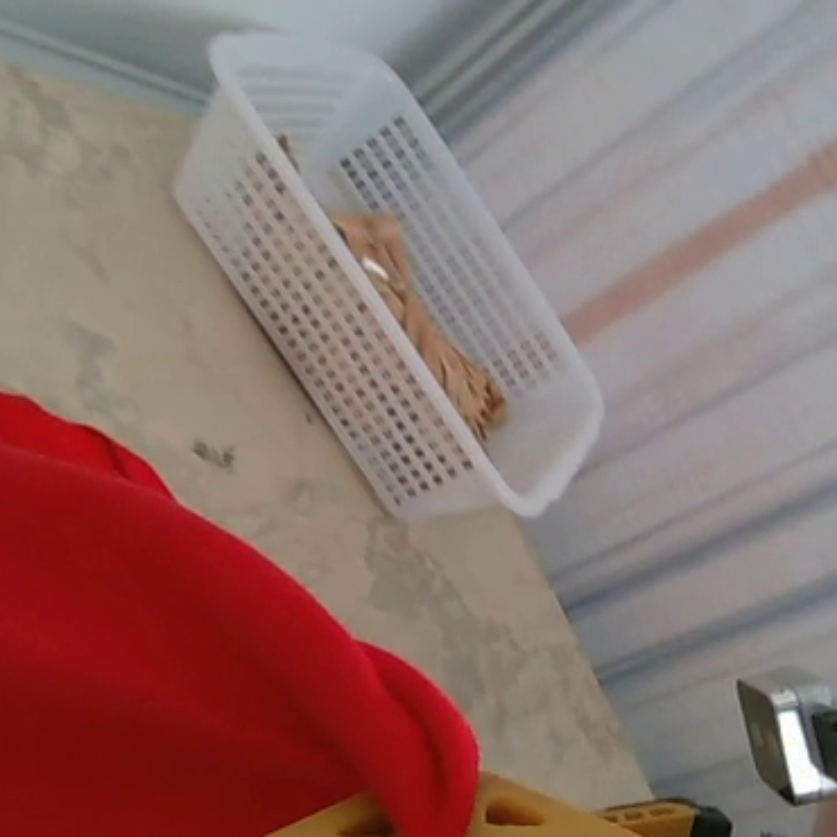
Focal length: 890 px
i want the red cloth near x=439, y=826 where the basket near x=324, y=295 is. how far left/right, up/down and forward/back in camera terms?
(1) left by 0.065 m, down by 0.151 m, forward by 0.468 m
(2) right by 0.065 m, down by 0.151 m, forward by 0.468 m
(3) right by 0.065 m, up by 0.151 m, forward by 0.468 m
(4) left by 0.065 m, up by 0.151 m, forward by 0.468 m
4
Is the width of the basket near x=324, y=295 greater than 0.2 m?
(1) Yes
(2) No
1
